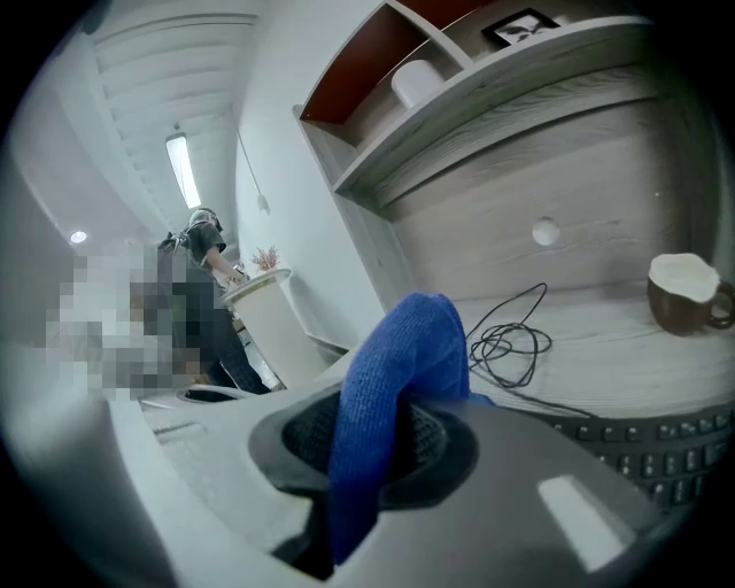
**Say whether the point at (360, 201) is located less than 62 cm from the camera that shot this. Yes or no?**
yes

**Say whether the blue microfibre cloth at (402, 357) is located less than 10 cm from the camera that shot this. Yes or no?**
yes

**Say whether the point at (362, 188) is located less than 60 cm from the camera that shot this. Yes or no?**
yes

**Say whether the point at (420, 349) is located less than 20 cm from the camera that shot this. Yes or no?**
yes

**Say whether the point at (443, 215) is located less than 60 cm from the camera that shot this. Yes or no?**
yes

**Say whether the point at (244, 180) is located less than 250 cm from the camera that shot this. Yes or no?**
yes

